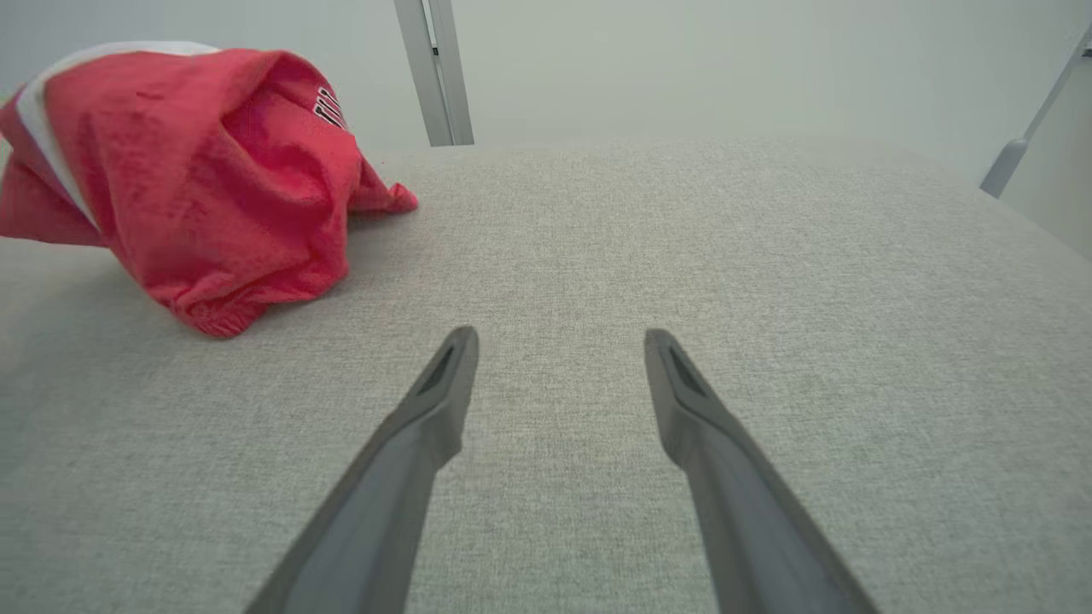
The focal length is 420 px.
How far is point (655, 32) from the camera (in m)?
0.593
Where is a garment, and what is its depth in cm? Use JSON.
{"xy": [214, 171], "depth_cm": 17.3}
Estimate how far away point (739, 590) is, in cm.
5.9
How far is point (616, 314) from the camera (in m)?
0.212
